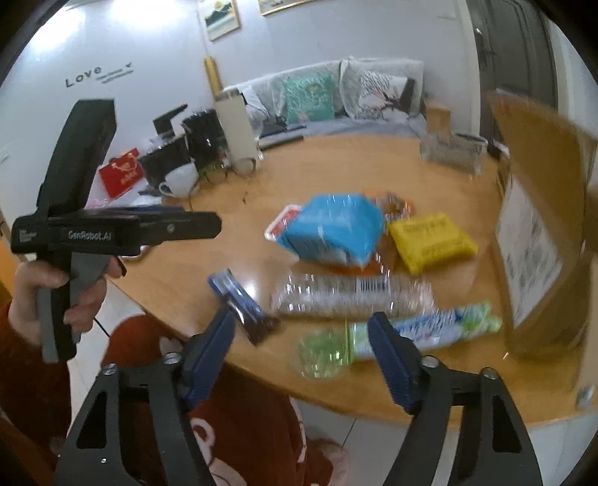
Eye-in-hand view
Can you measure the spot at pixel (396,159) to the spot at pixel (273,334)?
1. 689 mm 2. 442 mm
2. 442 mm
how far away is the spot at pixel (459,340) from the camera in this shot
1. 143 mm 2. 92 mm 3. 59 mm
1. 143 mm
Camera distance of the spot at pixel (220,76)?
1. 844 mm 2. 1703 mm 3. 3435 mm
2. 1703 mm
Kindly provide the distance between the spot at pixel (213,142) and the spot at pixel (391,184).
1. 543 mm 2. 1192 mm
1. 543 mm
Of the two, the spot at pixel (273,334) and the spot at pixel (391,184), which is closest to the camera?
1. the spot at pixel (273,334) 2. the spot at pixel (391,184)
1. the spot at pixel (273,334)
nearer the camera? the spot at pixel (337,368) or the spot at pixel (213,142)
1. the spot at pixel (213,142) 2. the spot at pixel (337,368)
2. the spot at pixel (337,368)
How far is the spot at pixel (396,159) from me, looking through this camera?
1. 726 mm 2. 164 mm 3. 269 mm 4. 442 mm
4. 442 mm
